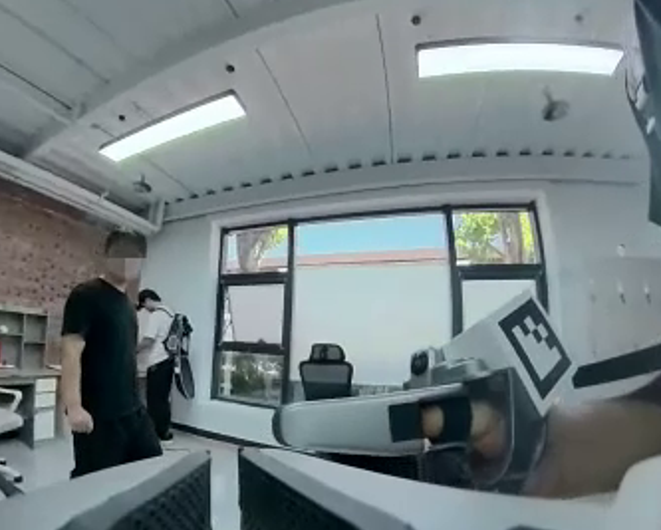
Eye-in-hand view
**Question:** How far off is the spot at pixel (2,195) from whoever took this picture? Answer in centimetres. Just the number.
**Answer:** 160.4

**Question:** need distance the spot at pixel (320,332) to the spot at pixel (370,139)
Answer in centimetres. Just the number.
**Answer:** 189.1

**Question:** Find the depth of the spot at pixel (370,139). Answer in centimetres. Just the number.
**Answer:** 264.4

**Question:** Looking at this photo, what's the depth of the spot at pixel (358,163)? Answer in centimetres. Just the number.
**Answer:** 302.9

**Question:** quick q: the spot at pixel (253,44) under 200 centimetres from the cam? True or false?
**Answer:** True

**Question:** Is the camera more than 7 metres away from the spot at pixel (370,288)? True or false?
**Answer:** False

